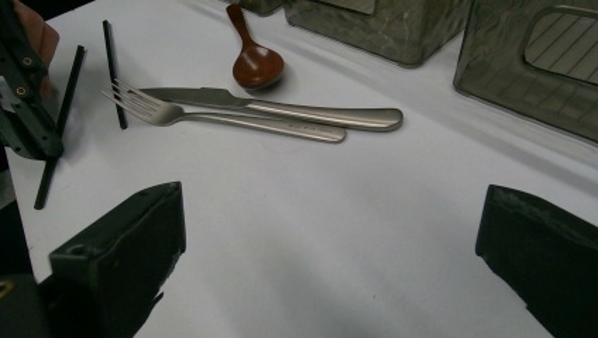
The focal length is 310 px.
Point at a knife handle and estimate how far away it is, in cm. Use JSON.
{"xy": [368, 119], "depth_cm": 19.5}
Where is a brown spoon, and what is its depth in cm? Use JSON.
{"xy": [258, 66], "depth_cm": 23.2}
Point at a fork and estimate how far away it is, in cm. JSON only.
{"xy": [161, 113], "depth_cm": 24.4}
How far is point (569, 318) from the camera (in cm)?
6.2
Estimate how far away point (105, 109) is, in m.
0.273
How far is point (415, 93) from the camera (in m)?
0.208
